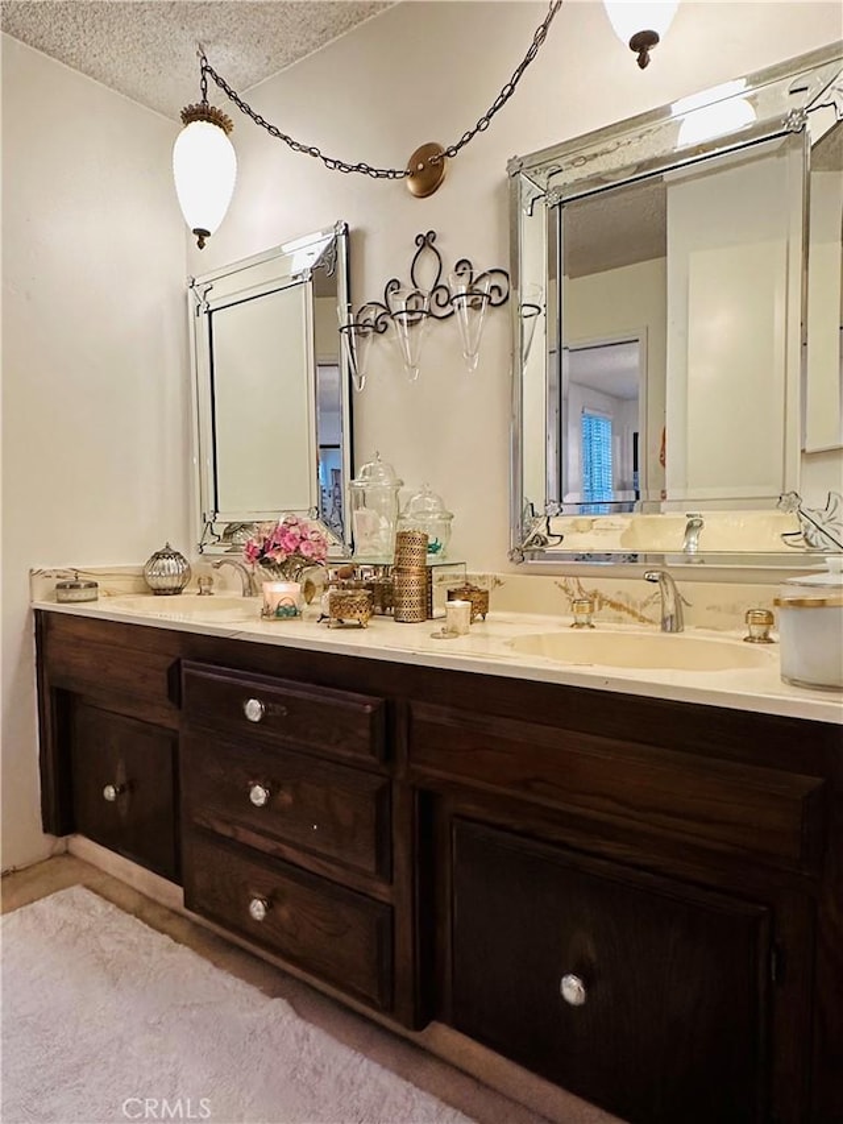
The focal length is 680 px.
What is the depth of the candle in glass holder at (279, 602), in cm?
158.4
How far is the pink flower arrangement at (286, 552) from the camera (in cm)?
167.5
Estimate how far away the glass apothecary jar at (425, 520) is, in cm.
172.1
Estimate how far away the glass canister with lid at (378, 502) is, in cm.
181.0
